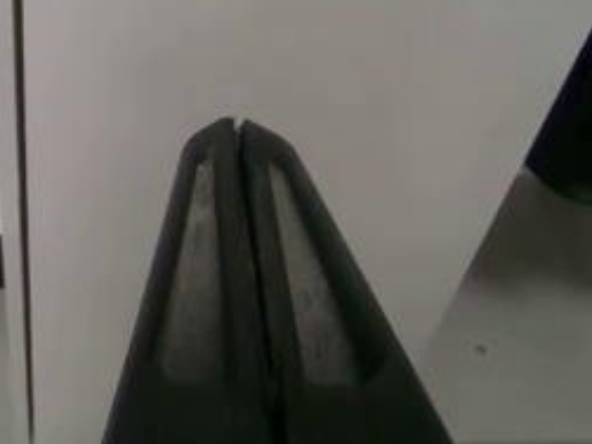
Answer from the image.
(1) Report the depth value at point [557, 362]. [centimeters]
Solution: approximately 70.3 centimeters
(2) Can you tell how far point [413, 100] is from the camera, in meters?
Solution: approximately 0.358 meters
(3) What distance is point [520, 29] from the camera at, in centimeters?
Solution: approximately 34.4 centimeters
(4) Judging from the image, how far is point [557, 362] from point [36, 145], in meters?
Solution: approximately 0.528 meters
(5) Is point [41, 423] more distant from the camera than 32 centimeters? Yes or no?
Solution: yes
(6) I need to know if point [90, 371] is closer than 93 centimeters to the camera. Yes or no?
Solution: yes
